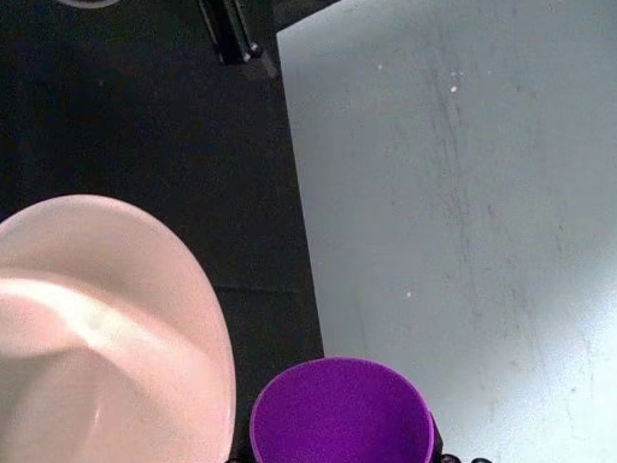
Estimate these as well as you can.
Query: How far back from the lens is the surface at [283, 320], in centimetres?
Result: Depth: 44.4 cm.
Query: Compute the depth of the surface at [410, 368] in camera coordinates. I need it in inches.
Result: Roughly 29.7 in.
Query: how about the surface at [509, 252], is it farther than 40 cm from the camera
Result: Yes.
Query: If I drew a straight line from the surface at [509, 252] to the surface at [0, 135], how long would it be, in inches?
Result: Around 26.5 in.
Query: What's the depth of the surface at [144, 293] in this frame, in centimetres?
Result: Depth: 22.2 cm.
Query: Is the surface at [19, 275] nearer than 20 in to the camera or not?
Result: Yes.
